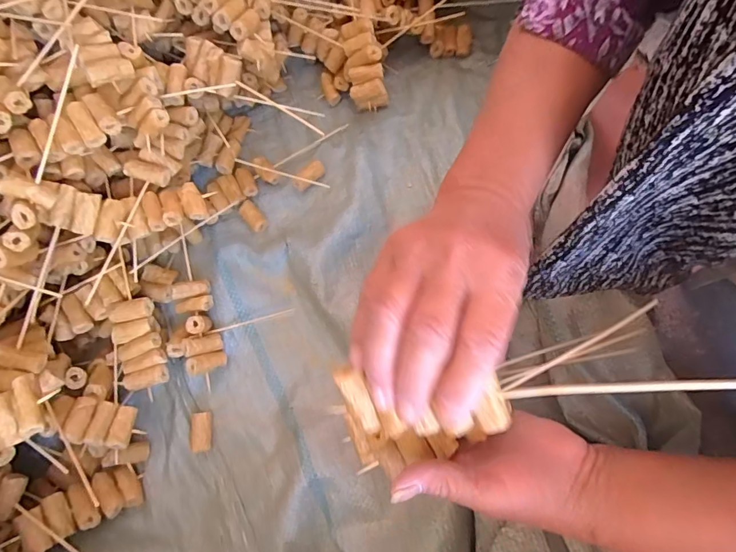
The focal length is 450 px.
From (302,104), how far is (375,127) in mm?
109

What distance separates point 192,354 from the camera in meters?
0.462

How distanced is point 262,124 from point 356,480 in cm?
43.7

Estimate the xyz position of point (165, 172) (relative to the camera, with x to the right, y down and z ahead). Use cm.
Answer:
(-20.2, -10.4, 45.1)

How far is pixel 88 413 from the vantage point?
16.26 inches

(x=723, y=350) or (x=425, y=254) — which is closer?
(x=425, y=254)

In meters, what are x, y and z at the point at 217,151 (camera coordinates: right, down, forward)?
(-0.182, -0.150, 0.547)

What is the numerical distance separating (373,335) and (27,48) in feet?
1.520

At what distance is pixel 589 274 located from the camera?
34.6 centimetres

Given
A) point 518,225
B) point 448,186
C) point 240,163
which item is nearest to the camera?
point 518,225

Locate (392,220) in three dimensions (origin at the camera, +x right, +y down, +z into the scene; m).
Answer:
(0.029, -0.065, 0.525)

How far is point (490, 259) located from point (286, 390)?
321mm

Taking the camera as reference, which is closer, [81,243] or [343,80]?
[81,243]

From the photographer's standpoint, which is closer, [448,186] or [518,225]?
[518,225]

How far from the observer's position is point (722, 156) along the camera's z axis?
21.1 cm

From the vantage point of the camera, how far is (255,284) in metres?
0.509

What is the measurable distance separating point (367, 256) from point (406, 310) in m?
0.289

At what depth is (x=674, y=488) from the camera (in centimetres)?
25.0

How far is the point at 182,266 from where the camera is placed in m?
0.519

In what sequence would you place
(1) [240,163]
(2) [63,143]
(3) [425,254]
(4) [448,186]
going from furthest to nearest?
(1) [240,163]
(2) [63,143]
(4) [448,186]
(3) [425,254]

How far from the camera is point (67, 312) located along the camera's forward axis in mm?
449

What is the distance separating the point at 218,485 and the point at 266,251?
0.247m

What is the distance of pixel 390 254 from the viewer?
247 mm
